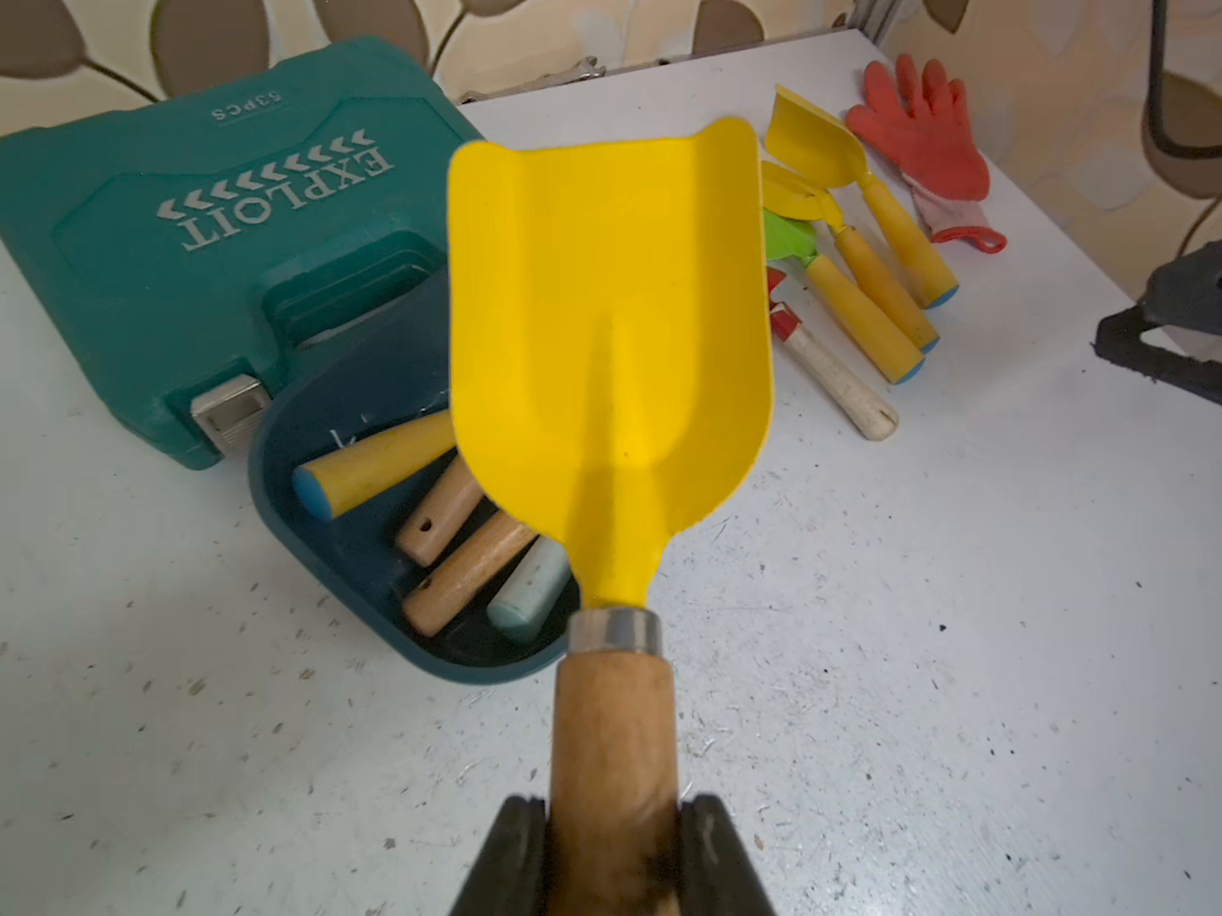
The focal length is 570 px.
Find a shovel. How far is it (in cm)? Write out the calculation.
Pixel: (814, 145)
Opposite edges: (774, 106), (955, 288)
Span in the image = √((955 - 774)² + (288 - 106)²) = 257 px
True span ≈ 20.0 cm
Depth = focal length · true span / span in the image = 570 · 20.0 / 257 = 44.4 cm
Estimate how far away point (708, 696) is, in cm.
29.3
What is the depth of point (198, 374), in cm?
25.5
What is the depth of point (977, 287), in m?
0.472
